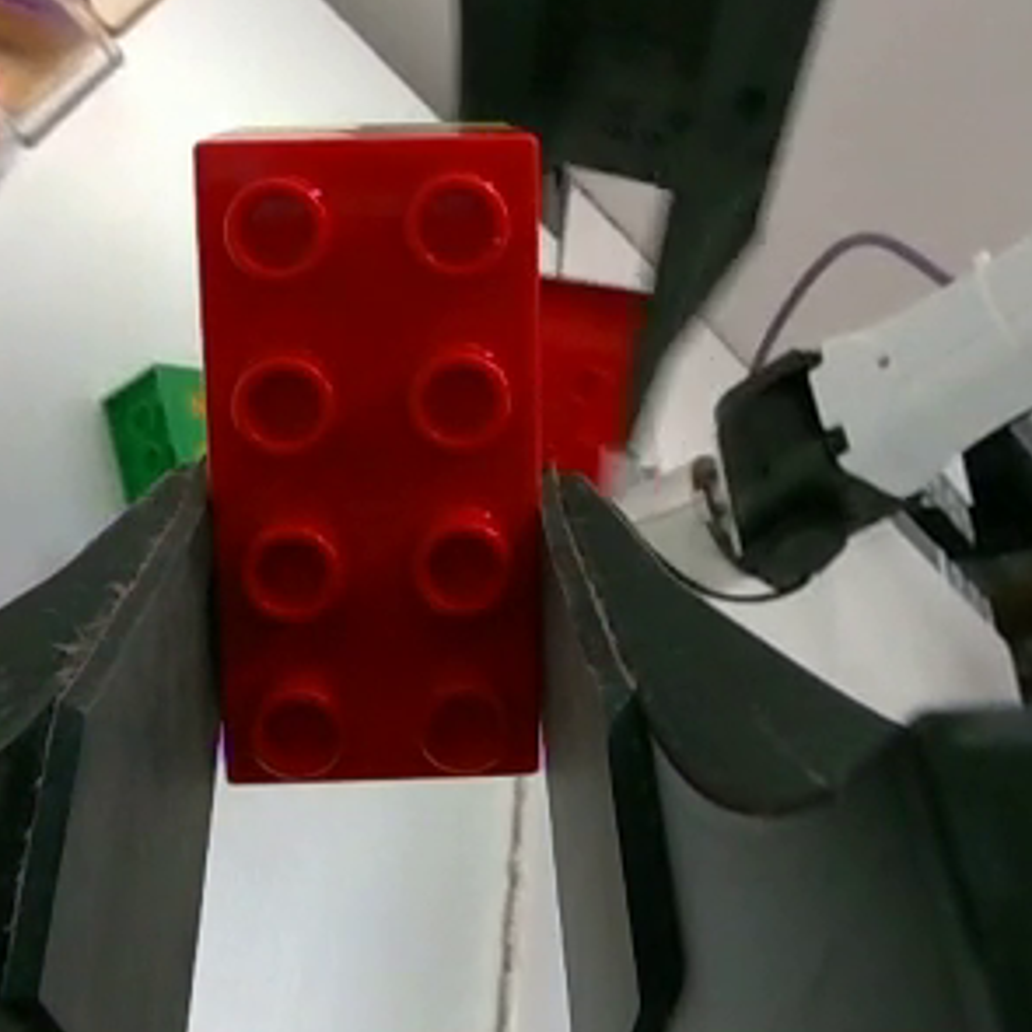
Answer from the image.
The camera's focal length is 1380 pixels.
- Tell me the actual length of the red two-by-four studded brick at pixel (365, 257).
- 63 millimetres.
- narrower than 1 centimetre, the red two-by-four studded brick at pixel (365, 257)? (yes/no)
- No.
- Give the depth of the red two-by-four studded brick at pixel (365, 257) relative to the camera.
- 128 millimetres.
